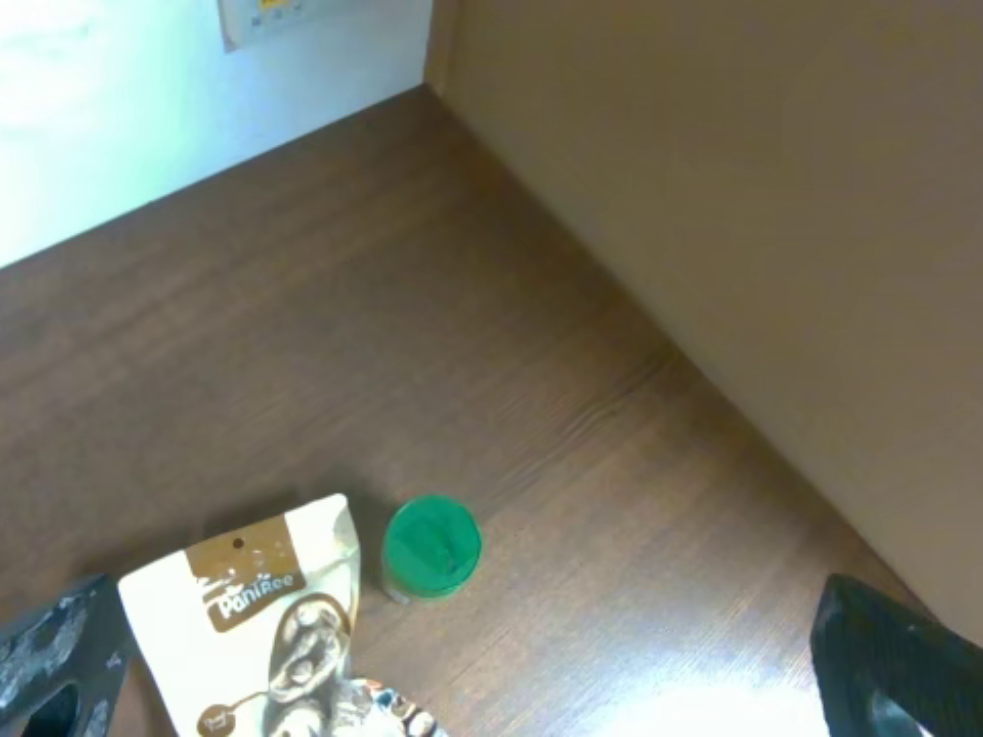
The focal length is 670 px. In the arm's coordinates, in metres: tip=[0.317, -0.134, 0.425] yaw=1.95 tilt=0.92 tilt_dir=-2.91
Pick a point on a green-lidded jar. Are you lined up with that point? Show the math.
Green-lidded jar: pixel (433, 535)
Spot straight below the gripper: (362, 685)
Error right in the image: about 0.038 m
Error up in the image: about 0.092 m
Image right, in the arm's axes = (cos(yaw), sin(yaw)) = (cos(1.95), sin(1.95)) = (-0.370, 0.929)
Image up, in the arm's axes = (-sin(yaw), cos(yaw)) = (-0.929, -0.370)
Move = error right * image right + error up * image up = 0.038 * (-0.370, 0.929) + 0.092 * (-0.929, -0.370) = (-0.100, 0.001) m
New position = tip + move = (0.317, -0.134) + (-0.100, 0.001) = (0.217, -0.133) m
Length of the move = sqrt((-0.100)^2 + 0.001^2) = 0.100 m
Lined up (within 0.02 m)? 0.100 >= 0.02, so no
